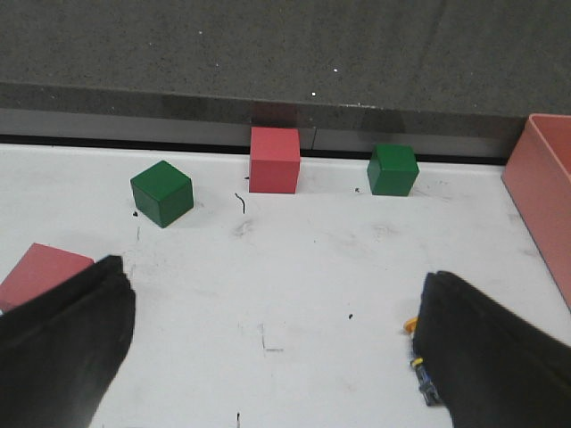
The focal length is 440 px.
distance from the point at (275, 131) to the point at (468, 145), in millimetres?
Roughly 278 mm
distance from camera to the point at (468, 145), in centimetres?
Roughly 61.6 cm
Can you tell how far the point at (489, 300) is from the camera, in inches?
Roughly 3.4 in
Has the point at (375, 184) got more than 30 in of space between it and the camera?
No
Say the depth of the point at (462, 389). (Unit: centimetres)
Roughly 8.9 cm
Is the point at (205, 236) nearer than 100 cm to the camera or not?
Yes
